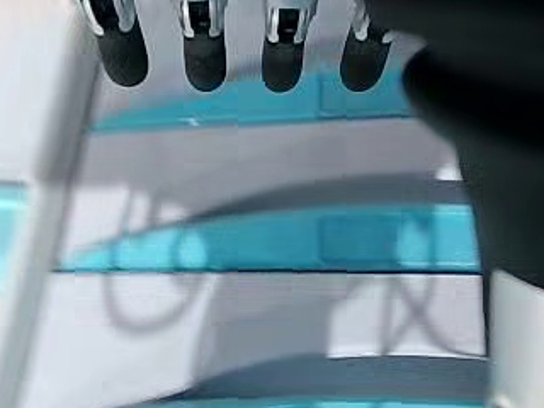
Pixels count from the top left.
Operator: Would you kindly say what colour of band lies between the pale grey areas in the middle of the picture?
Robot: Bright blue
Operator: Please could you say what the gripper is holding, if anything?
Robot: Nothing
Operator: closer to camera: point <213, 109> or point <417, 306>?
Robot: point <417, 306>
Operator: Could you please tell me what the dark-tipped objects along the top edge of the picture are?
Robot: Robot gripper fingers
